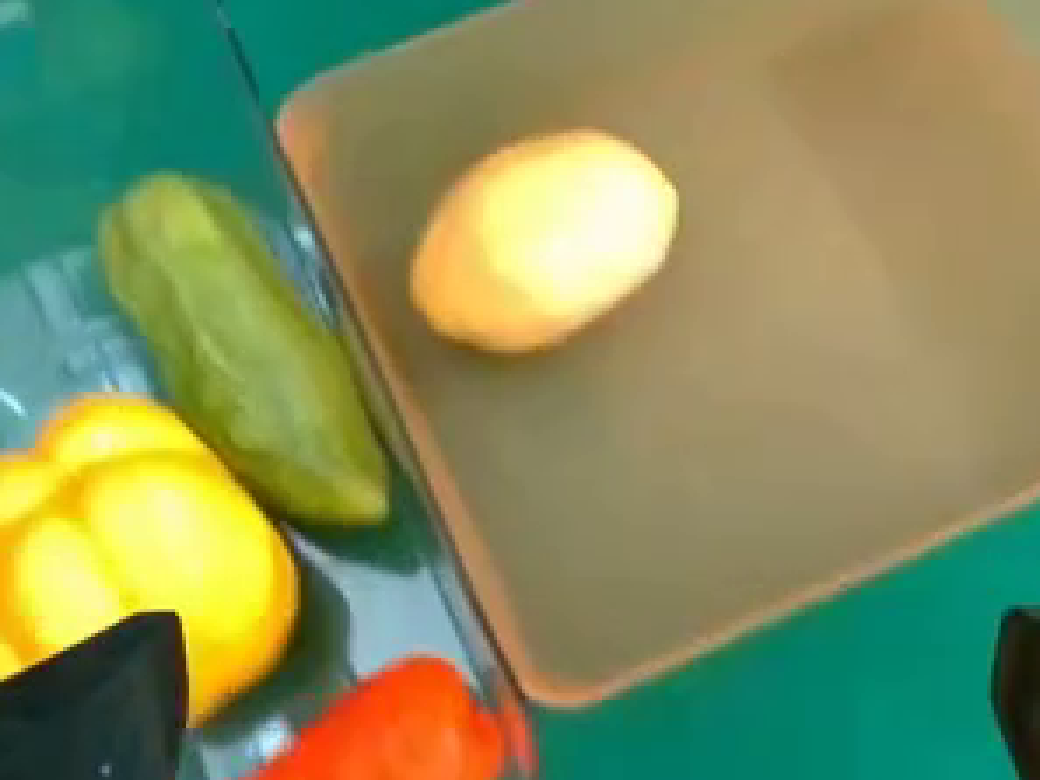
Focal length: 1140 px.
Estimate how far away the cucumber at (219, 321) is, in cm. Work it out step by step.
True span ≈ 11.9 cm
Endpoints: (126, 190), (365, 526)
Apparent span = √((365 − 126)² + (526 − 190)²) = 412 px
Depth = focal length × true span / apparent span = 1140 × 11.9 / 412 = 32.9 cm
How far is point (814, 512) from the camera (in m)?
0.339
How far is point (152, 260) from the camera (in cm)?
31.6
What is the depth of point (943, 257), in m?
0.361
